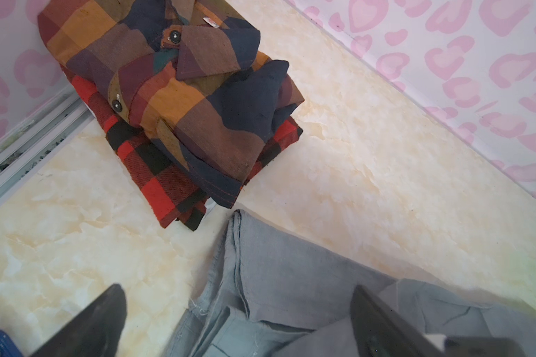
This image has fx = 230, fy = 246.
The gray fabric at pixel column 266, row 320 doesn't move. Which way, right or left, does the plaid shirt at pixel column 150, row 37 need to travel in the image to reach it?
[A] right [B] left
[A] right

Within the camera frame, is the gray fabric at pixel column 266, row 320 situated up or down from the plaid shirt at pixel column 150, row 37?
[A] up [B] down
[B] down

